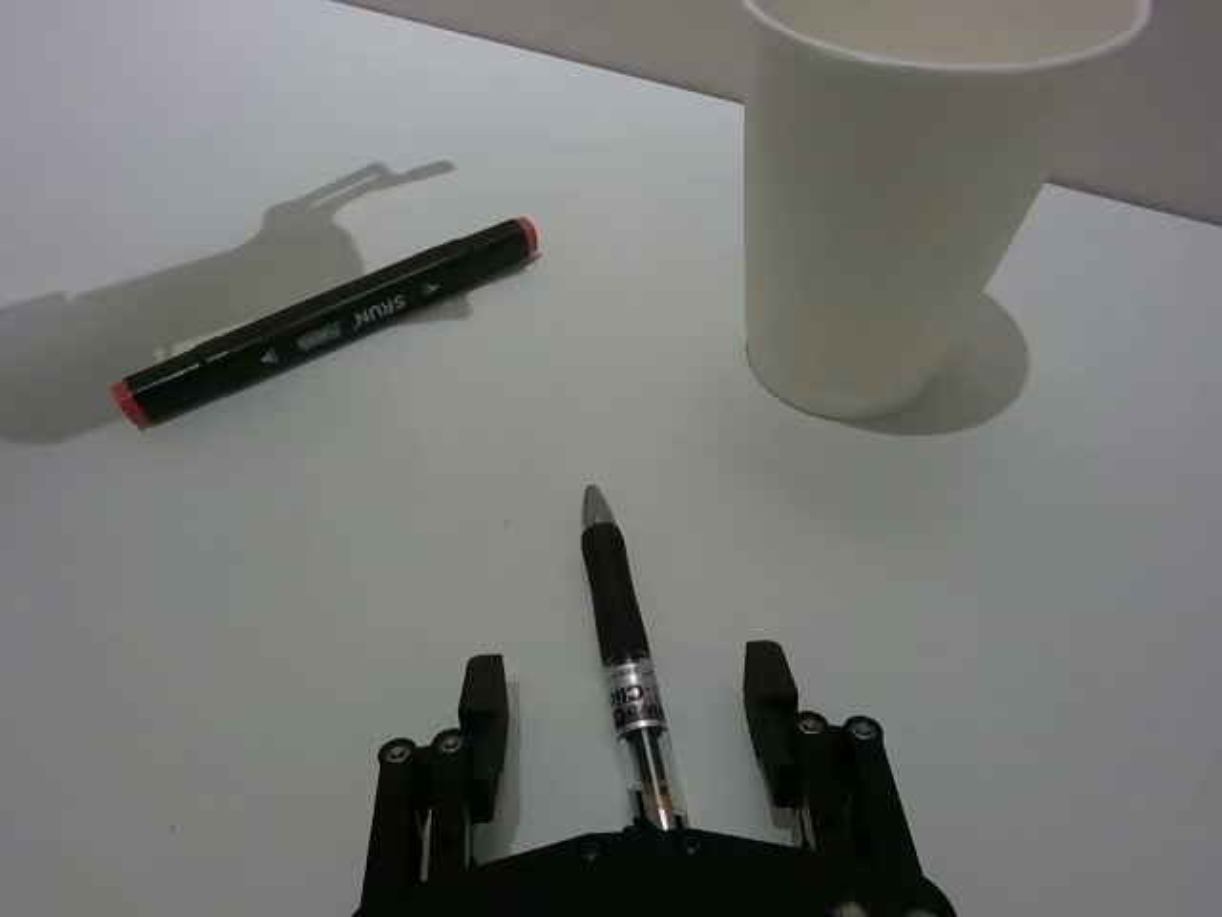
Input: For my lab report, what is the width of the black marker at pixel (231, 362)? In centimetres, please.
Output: Around 1.9cm across.
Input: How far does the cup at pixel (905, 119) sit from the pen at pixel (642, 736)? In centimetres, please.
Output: It's about 14.7cm.
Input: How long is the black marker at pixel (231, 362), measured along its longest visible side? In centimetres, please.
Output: It measures roughly 15.6cm.
